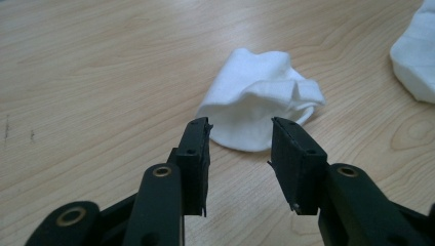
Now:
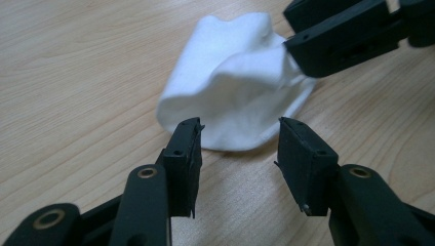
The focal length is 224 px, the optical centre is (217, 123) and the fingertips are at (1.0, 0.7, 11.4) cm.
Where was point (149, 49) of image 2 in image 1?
[176, 67]
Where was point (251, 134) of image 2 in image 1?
[258, 141]
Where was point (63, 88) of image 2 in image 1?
[107, 92]
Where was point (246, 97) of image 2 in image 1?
[260, 114]
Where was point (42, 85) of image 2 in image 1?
[91, 89]
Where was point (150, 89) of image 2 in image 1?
[177, 98]
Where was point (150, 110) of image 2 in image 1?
[177, 114]
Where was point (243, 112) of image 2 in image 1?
[256, 124]
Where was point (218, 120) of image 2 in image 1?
[238, 127]
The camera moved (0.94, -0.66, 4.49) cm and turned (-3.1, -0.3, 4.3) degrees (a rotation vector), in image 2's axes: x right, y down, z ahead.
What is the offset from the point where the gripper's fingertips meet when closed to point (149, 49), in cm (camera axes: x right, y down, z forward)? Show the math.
Match in image 1: (176, 67)
Lens distortion: small
Corrected for the turn = (176, 67) rotated by (3.1, 0.3, -4.3) degrees = (172, 57)
Parallax in x = 172 - 149 = 23 px
Pixels from centre = 172 - 217 = -45 px
Depth = (focal length × move right - pixels from centre × move ahead) / parallax = (224 × 0.94 - (-45) × 4.49) / 23 = (210.56 - (-202.05)) / 23 = 412.61 / 23 = 17.9 cm
Right of the camera = (x - centre x) × depth / focal length = (149 - 217) × 17.9 / 224 = -5.4 cm
Down from the camera = (y - centre y) × depth / focal length = (49 - 123) × 17.9 / 224 = -5.9 cm
From the fingertips = (right, down, depth) - fingertips = (-5.4, -5.9, 17.9) - (1.0, 0.7, 11.4) = (-6.4, -6.6, 6.5) cm
Between the fingers? no
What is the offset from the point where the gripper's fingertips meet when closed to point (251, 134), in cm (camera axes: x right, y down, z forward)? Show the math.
Match in image 1: (258, 141)
Lens distortion: small
Corrected for the turn = (258, 141) rotated by (3.1, 0.3, -4.3) degrees = (260, 126)
Parallax in x = 260 - 251 = 9 px, too small to triangulate
Estimated depth ≈ 11.9 cm
Right of the camera = (x - centre x) × depth / focal length = (251 - 217) × 11.9 / 224 = 1.8 cm
Down from the camera = (y - centre y) × depth / focal length = (134 - 123) × 11.9 / 224 = 0.6 cm
From the fingertips = (right, down, depth) - fingertips = (1.8, 0.6, 11.9) - (1.0, 0.7, 11.4) = (0.8, -0.1, 0.5) cm
Between the fingers? maybe
